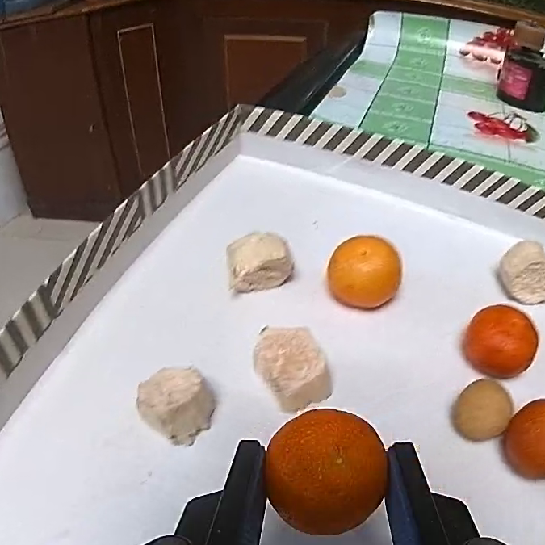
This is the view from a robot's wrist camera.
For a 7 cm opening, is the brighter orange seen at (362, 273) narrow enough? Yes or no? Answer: Yes
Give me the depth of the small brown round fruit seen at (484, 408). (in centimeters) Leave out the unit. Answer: 18.3
